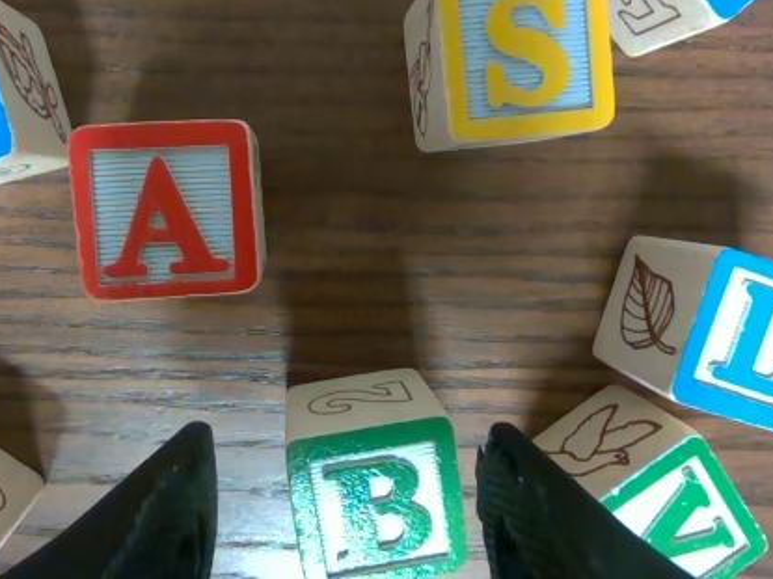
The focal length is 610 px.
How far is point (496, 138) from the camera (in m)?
0.104
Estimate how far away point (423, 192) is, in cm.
13.3
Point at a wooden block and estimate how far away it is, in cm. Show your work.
Position in the image: (369, 436)
Edges: (291, 487), (457, 466)
Apparent size = √((457 - 291)² + (487 - 466)²) = 167 px
Physical size ≈ 3.0 cm
Distance from the camera = focal length × physical size / apparent size = 610 × 3.0 / 167 = 11.0 cm
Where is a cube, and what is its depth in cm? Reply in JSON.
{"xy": [507, 19], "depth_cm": 10.2}
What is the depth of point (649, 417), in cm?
12.2
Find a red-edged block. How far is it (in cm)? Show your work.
Position in the image: (162, 175)
Edges: (75, 215), (259, 203)
Apparent size = √((259 - 75)² + (215 - 203)²) = 184 px
Physical size ≈ 3.0 cm
Distance from the camera = focal length × physical size / apparent size = 610 × 3.0 / 184 = 9.9 cm
